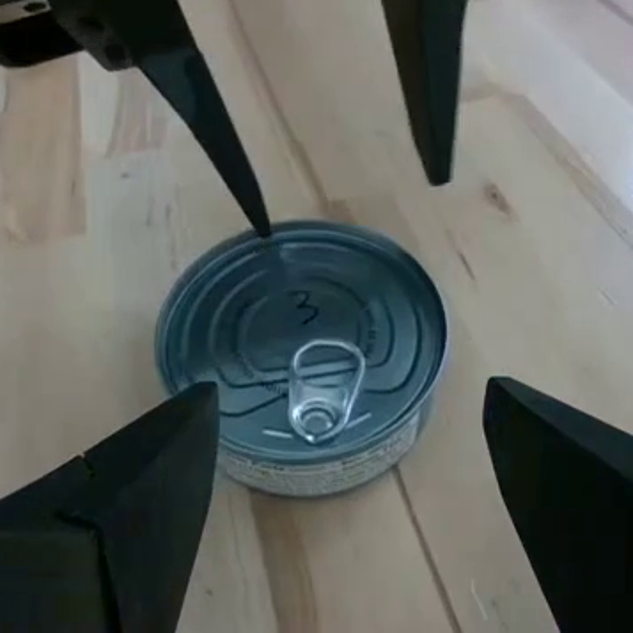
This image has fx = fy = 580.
Q1. if the hand moves 200 millimetres straight ahead, does it still fall short of the small round tuna can seen at column 302, row 320
(yes/no)
A1. no

